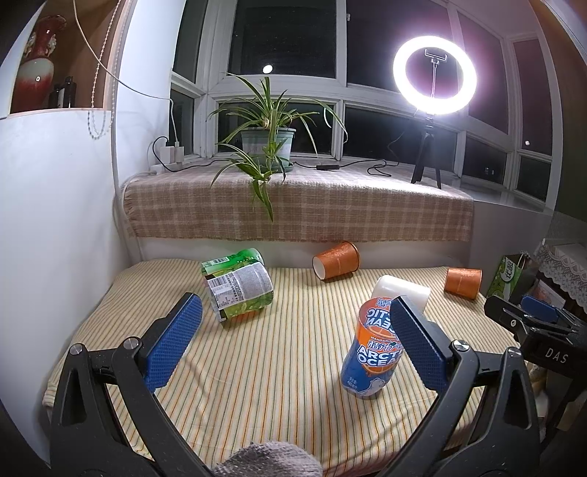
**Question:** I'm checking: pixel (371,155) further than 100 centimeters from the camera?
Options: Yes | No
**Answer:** Yes

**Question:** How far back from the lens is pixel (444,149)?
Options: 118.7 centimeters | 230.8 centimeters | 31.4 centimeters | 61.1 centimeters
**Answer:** 118.7 centimeters

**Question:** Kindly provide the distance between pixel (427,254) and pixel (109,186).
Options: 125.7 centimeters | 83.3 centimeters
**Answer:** 83.3 centimeters

